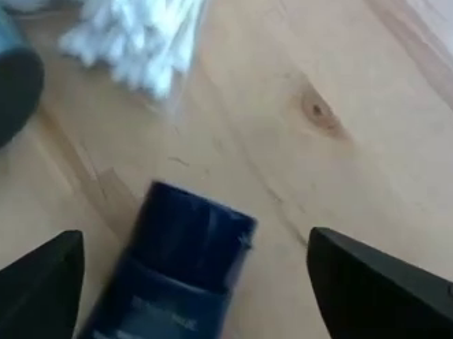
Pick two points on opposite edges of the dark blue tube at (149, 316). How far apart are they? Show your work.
Actual span ≈ 2.9 cm
Edges: (99, 302), (219, 337)
Span in the image = √((219 − 99)² + (337 − 302)²) = 125 px
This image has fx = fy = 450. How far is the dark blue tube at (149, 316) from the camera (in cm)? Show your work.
Distance from the camera = focal length × actual span / span in the image = 450 × 2.9 / 125 = 10.4 cm
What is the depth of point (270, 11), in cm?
14.2
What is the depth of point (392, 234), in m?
0.128
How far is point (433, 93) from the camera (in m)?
0.137
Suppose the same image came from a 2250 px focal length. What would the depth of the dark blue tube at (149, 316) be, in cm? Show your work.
Distance from the camera = focal length × actual span / span in the image = 2250 × 2.9 / 125 = 52.2 cm
